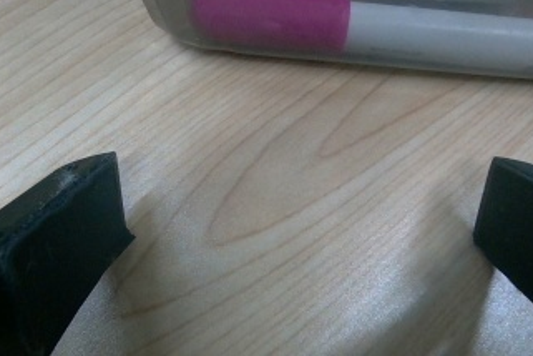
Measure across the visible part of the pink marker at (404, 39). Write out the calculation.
Real span ≈ 1.5 cm
Opposite edges: (402, 60), (408, 7)
Span in the image = √((408 - 402)² + (60 - 7)²) = 53 px
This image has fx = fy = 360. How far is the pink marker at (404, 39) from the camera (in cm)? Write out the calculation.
Depth = focal length × real span / span in the image = 360 × 1.5 / 53 = 10.2 cm
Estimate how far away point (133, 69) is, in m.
0.120
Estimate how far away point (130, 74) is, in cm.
11.9
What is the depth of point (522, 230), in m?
0.074
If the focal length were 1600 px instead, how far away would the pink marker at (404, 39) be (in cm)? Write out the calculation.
Depth = focal length × real span / span in the image = 1600 × 1.5 / 53 = 45.3 cm
